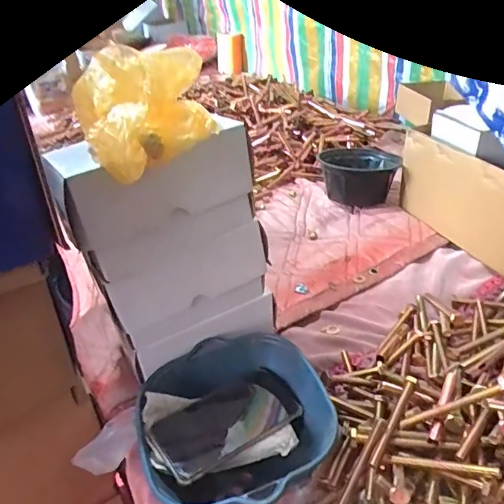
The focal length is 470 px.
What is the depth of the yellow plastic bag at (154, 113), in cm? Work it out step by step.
Endpoints: (75, 113), (210, 114)
Physical span ≈ 12.4 cm
Span in the image = √((210 - 75)² + (114 - 113)²) = 135 px
Distance = focal length · physical span / span in the image = 470 · 12.4 / 135 = 43.2 cm
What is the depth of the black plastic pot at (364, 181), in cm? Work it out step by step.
Endpoints: (317, 160), (401, 160)
Physical span ≈ 17.0 cm
Span in the image = 401 - 317 = 84 px
Distance = focal length · physical span / span in the image = 470 · 17.0 / 84 = 95.1 cm
